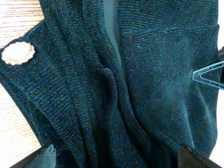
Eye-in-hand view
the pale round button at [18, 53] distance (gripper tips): 122 millimetres
